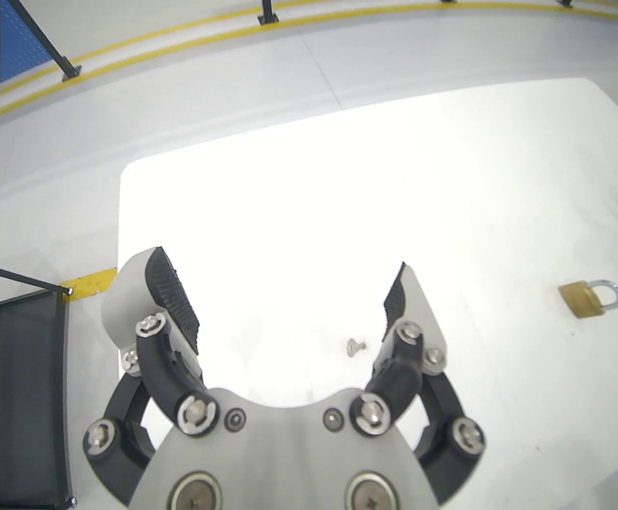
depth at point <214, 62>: 144 cm.
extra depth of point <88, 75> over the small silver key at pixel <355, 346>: 123 cm.
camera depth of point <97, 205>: 114 cm.
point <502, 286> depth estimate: 28 cm.
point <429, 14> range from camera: 155 cm.
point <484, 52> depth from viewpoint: 140 cm.
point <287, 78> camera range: 136 cm.
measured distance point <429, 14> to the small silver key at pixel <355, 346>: 250 cm.
